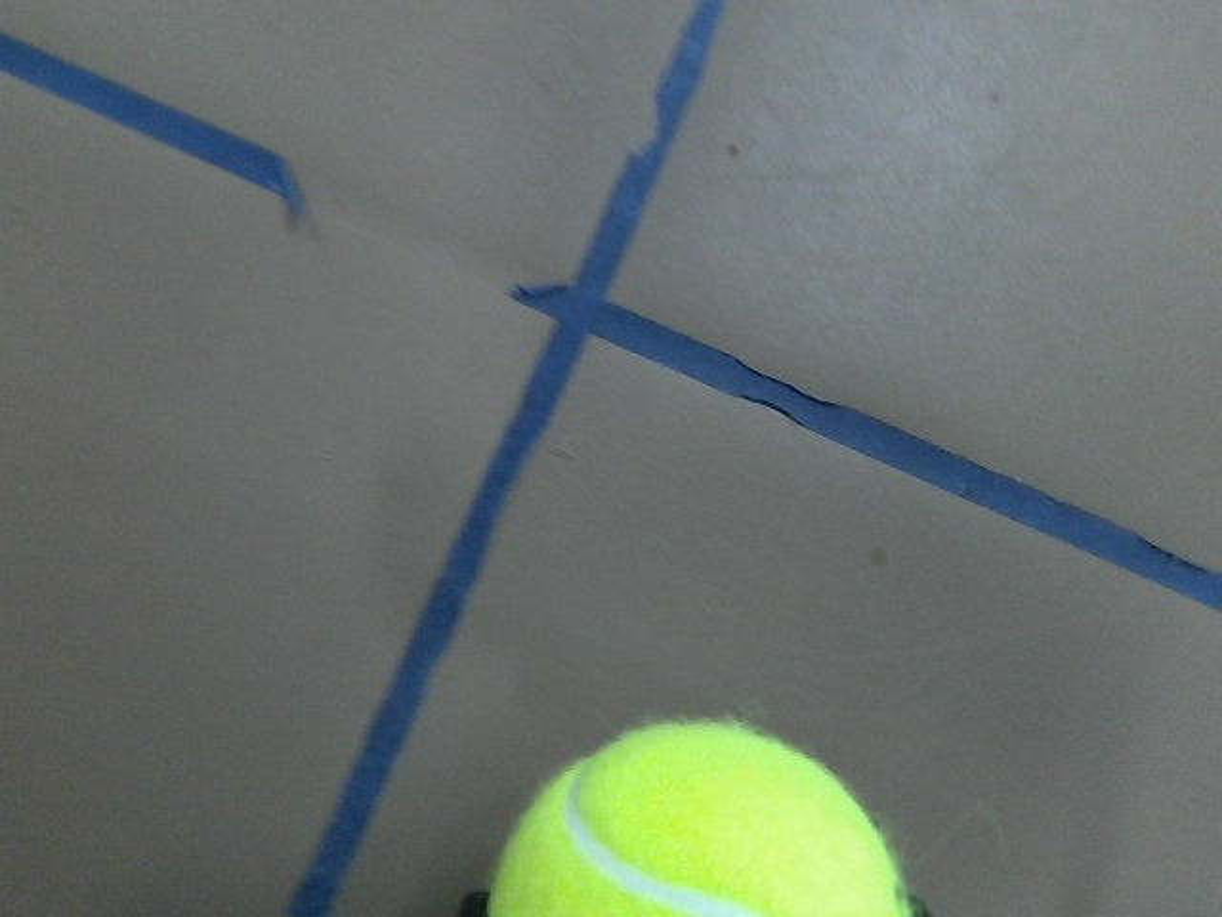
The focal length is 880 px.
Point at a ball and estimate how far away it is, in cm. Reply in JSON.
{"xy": [701, 820], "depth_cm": 14.7}
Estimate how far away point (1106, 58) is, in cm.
24.2
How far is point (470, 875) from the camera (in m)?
0.227
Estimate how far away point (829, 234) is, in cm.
23.9
